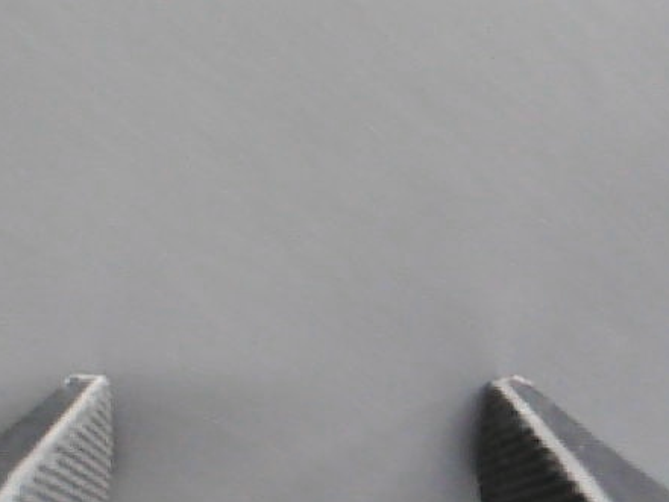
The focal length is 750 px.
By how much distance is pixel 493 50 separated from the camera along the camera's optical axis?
115 mm

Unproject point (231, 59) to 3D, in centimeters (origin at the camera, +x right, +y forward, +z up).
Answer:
(-1.5, 11.1, 2.9)

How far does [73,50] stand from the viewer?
10.9cm

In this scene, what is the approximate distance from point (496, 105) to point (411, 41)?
0.02 meters

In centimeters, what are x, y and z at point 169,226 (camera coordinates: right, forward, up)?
(-2.5, 11.4, 0.4)

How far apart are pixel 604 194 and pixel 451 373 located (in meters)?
0.04

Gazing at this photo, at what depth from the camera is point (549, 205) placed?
118 mm

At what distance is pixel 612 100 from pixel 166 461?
3.54 inches

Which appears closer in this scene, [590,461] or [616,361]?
[590,461]

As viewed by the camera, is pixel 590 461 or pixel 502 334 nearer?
pixel 590 461

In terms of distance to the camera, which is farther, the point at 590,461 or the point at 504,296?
the point at 504,296

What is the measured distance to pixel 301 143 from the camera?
0.373ft

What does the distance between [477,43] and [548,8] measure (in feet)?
0.04

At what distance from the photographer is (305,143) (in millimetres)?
114

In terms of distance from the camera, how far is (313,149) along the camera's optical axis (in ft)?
0.37

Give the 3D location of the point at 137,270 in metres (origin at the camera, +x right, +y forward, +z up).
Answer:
(-0.030, 0.114, -0.003)

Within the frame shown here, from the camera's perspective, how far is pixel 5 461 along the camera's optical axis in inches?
3.35

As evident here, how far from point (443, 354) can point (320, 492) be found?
0.03m

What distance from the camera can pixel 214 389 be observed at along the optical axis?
11.8 centimetres

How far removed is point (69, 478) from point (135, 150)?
47 mm

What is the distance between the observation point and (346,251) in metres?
0.12
